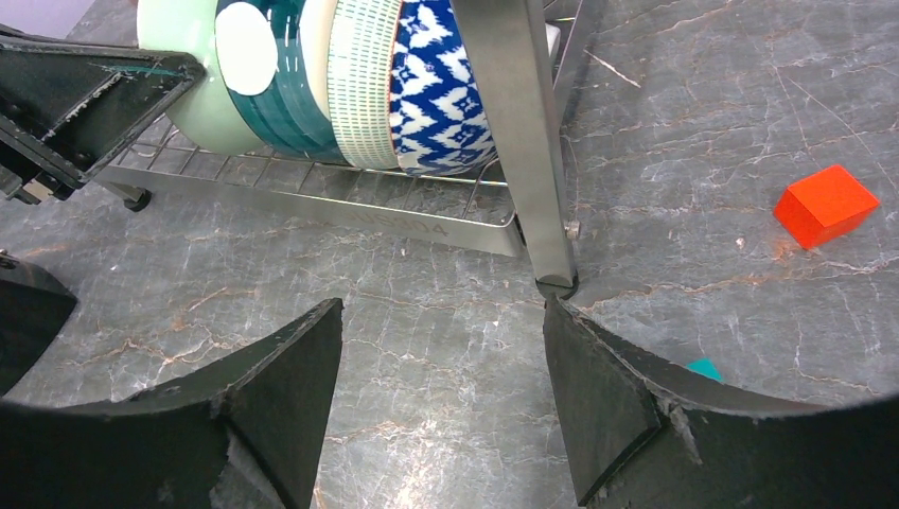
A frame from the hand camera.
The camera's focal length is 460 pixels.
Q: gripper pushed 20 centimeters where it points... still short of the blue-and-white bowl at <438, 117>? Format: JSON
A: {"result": false}
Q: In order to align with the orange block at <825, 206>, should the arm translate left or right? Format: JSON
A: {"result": "right"}
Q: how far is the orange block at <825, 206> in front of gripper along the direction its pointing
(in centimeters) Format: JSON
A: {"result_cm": 6.6}
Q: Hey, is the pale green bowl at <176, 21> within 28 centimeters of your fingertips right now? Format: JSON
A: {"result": true}
